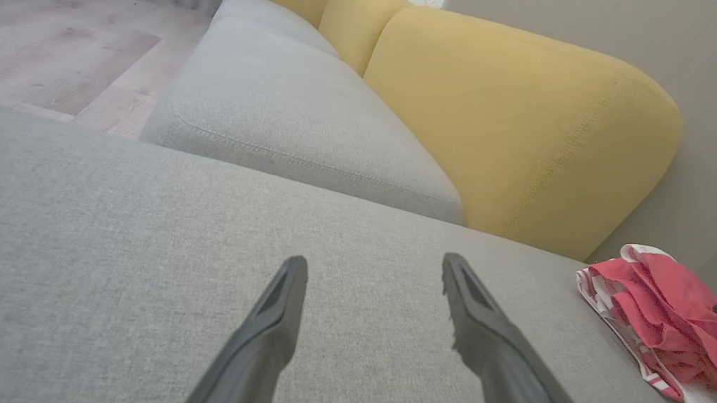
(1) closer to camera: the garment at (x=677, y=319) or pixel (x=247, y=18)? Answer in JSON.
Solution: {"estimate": "garment at (x=677, y=319)"}
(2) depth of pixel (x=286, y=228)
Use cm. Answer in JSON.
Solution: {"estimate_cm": 27.6}
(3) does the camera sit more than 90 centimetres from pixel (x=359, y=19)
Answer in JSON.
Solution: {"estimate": true}
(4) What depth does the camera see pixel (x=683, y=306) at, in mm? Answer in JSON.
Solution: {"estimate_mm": 296}
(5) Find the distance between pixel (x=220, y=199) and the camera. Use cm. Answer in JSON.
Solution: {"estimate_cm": 28.1}
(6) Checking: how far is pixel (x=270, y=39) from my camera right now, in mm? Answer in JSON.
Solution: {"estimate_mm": 1090}
